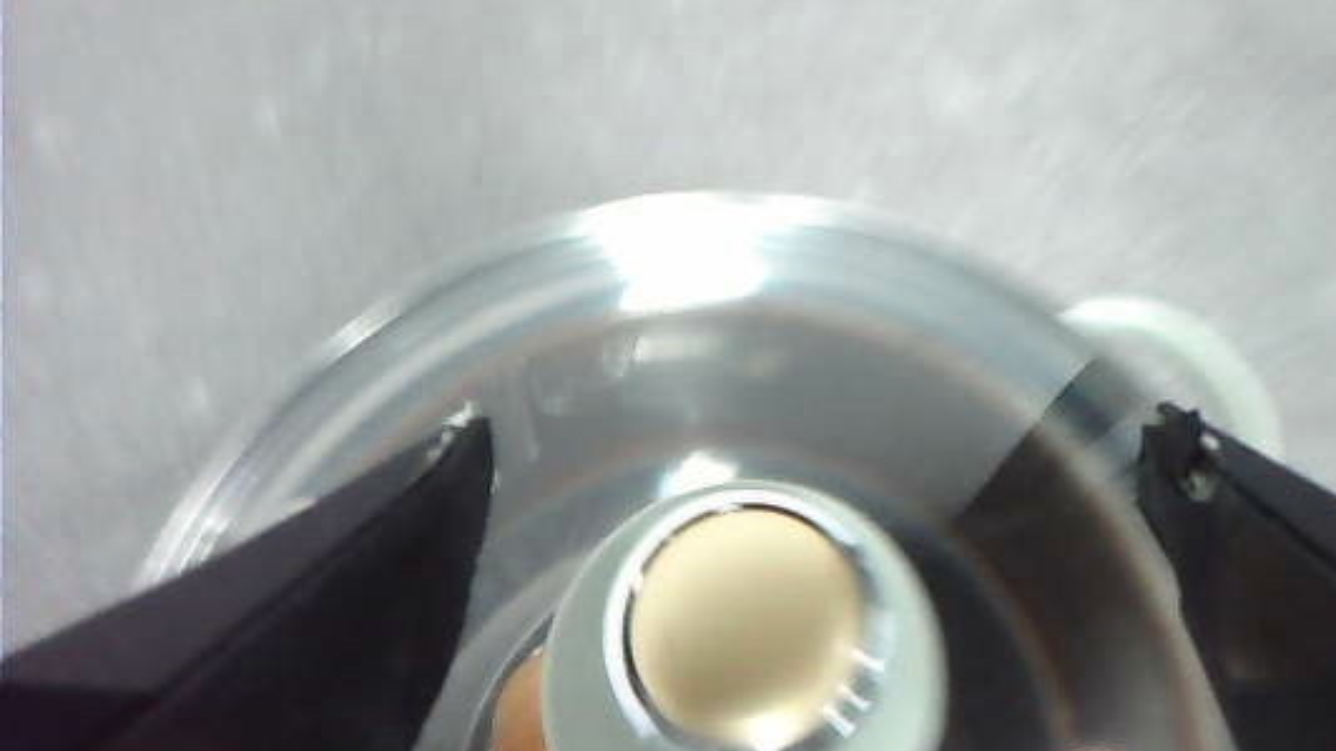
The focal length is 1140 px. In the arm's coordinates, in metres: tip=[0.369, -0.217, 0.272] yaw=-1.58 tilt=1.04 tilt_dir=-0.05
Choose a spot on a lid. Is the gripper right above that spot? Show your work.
Lid: at (784, 390)
Where the gripper would land: (794, 636)
Offset right in the picture ≈ 0.000 m
Offset up in the picture ≈ 0.091 m
Picture right, in the arm's axes = (cos(yaw), sin(yaw)) = (cos(-1.58), sin(-1.58)) = (-0.009, -1.000)
Picture up, in the arm's axes = (-sin(yaw), cos(yaw)) = (1.000, -0.009)
Move = offset right × picture right + offset up × picture up = 0.000 × (-0.009, -1.000) + 0.091 × (1.000, -0.009) = (0.091, -0.001) m
Goal = tip + move = (0.369, -0.217) + (0.091, -0.001) = (0.460, -0.218) m
Length of the move = √(0.091² + (-0.001)²) = 0.091 m
Lined up (within 0.02 m)? 0.091 ≥ 0.02, so no
